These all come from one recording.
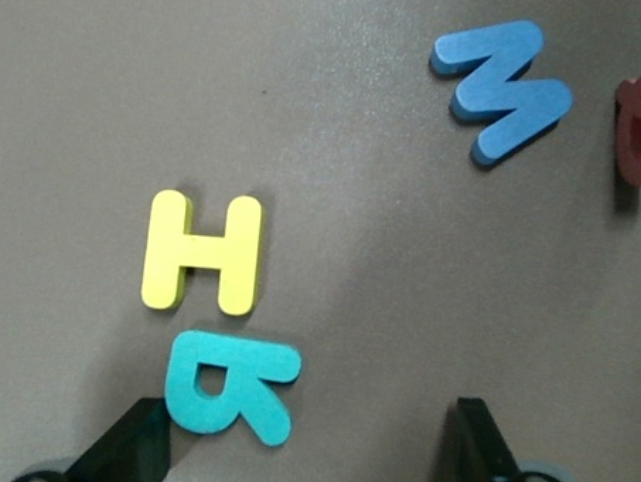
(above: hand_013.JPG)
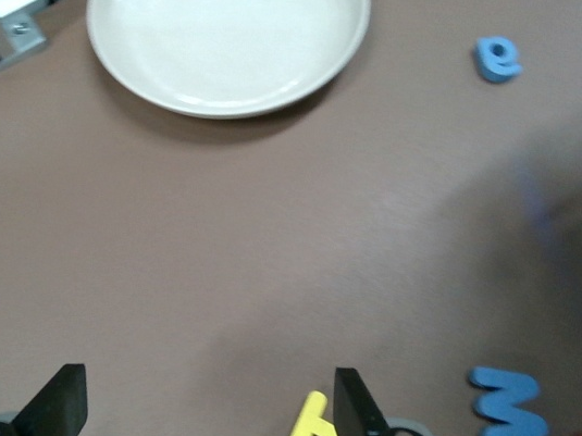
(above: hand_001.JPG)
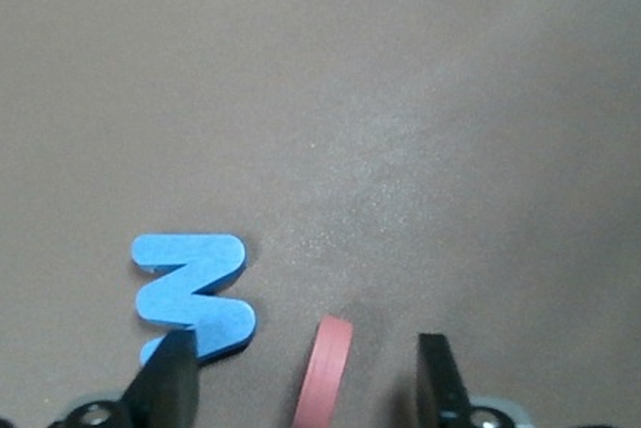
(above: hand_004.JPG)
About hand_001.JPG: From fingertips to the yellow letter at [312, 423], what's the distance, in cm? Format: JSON {"answer_cm": 8.4}
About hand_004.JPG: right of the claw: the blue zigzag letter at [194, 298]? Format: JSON {"answer": false}
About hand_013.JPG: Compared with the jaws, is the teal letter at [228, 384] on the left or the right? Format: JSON {"answer": "left"}
